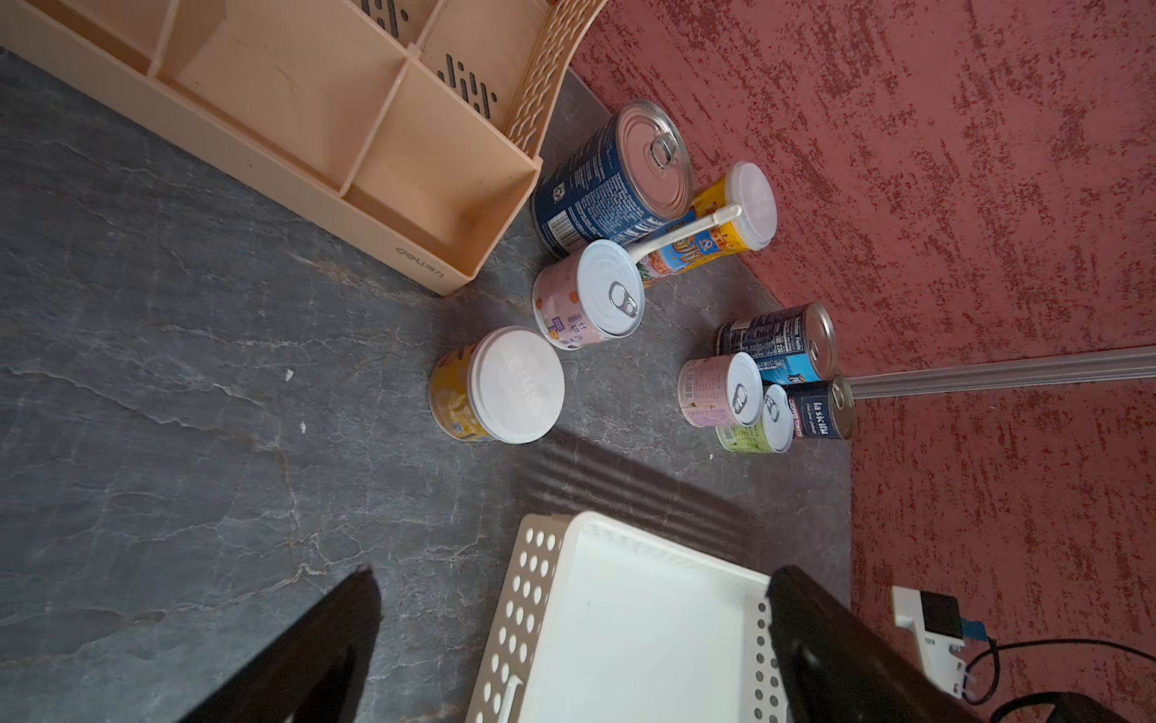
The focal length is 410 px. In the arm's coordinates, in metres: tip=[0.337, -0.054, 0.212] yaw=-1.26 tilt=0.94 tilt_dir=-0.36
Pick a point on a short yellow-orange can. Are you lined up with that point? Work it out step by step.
Short yellow-orange can: pixel (498, 384)
Where the gripper would land if it went straight down: (359, 505)
Gap right in the image: about 0.048 m
Gap up in the image: about 0.065 m
Image right, in the arm's axes = (cos(yaw), sin(yaw)) = (cos(-1.26), sin(-1.26)) = (0.306, -0.952)
Image up, in the arm's axes = (-sin(yaw), cos(yaw)) = (0.952, 0.306)
Move = gap right * image right + gap up * image up = 0.048 * (0.306, -0.952) + 0.065 * (0.952, 0.306) = (0.077, -0.026) m
Goal = tip + move = (0.337, -0.054) + (0.077, -0.026) = (0.414, -0.080) m
Length of the move = sqrt(0.077^2 + (-0.026)^2) = 0.081 m
Lined up (within 0.02 m)? 0.081 >= 0.02, so no
